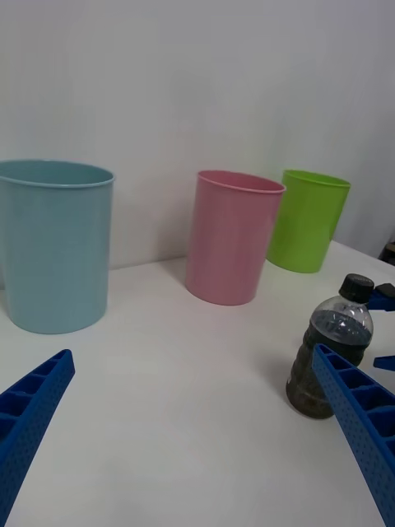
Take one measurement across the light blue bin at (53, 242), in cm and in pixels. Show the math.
Actual size: about 24.6 cm
Edge pixels: (57, 160), (57, 333)
Size in the image = 333 - 160 = 173 px
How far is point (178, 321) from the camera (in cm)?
50.9
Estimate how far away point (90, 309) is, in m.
0.454
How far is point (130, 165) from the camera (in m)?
0.562
